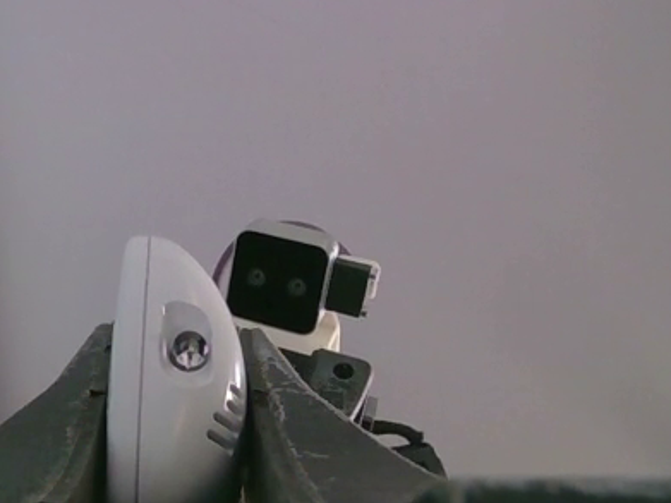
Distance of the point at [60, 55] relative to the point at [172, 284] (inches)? 33.9
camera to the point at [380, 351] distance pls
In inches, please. 34.7
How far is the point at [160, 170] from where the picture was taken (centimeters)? 86.7
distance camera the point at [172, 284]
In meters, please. 0.104
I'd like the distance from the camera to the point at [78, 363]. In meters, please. 0.118
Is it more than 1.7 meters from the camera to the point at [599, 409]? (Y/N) N
